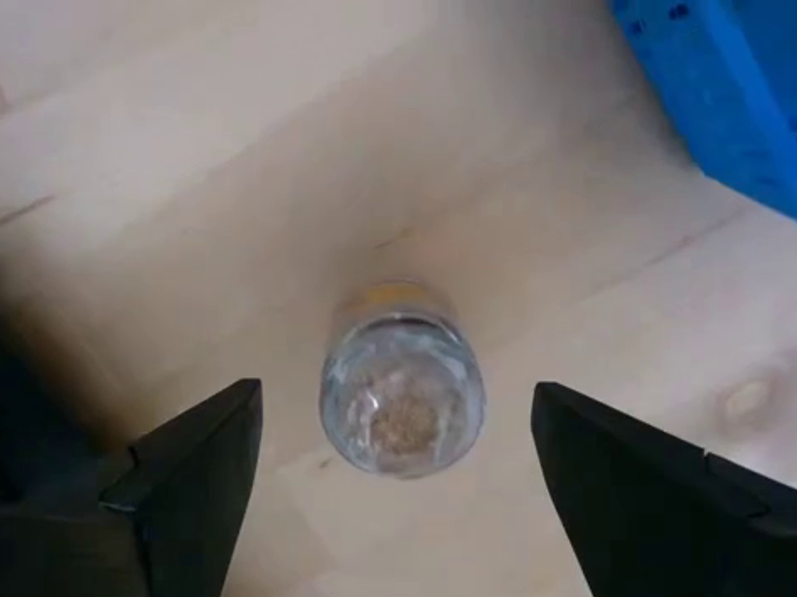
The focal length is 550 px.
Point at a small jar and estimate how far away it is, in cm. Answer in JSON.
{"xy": [401, 380], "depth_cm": 12.0}
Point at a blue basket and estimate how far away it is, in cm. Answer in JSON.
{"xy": [762, 140], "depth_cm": 10.5}
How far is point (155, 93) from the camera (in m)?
0.159
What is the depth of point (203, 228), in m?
0.169
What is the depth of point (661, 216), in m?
0.162
